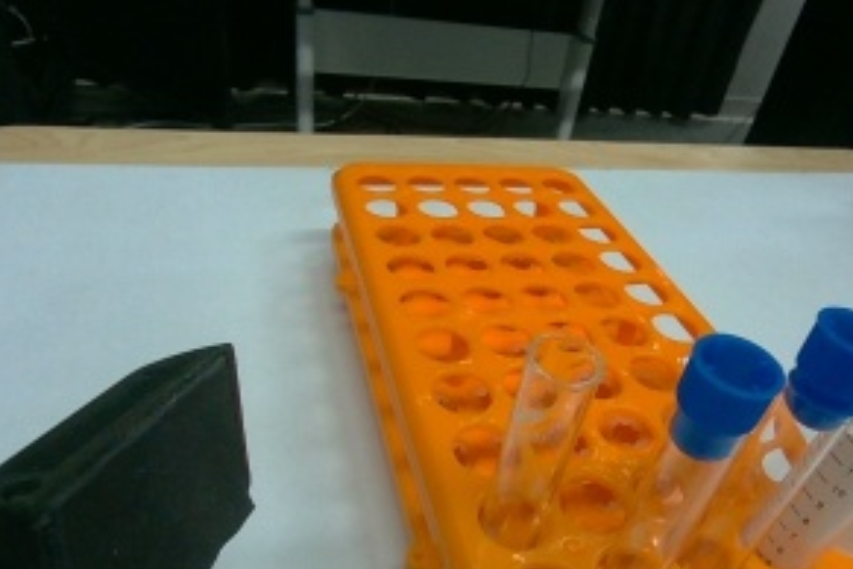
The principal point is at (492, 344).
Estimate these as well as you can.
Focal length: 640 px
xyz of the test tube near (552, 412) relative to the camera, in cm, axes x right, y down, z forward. (1.2, 1.3, 12.6)
